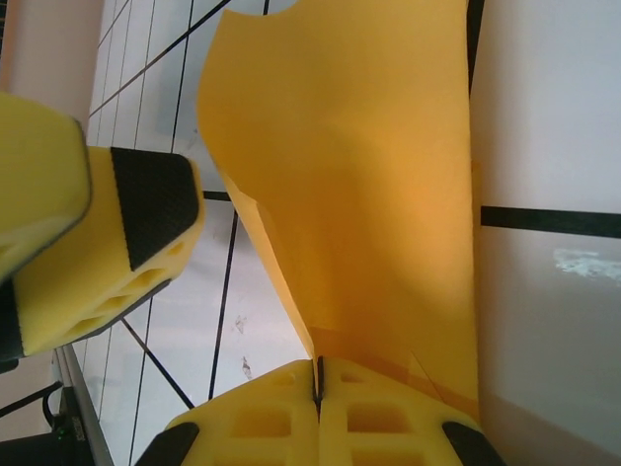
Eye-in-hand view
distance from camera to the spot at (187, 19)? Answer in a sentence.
Its depth is about 248 mm.
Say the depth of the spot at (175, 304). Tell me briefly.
Estimated at 213 mm.
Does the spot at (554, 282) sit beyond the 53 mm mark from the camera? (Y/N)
Y.
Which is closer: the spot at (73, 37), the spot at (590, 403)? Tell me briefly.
Looks like the spot at (590, 403).
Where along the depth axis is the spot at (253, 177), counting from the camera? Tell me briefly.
Depth: 141 mm.
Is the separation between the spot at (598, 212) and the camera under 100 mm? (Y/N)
Y.
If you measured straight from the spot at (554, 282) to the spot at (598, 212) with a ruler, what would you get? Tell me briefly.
~14 mm
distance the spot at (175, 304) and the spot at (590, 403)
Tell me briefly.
Roughly 192 mm.
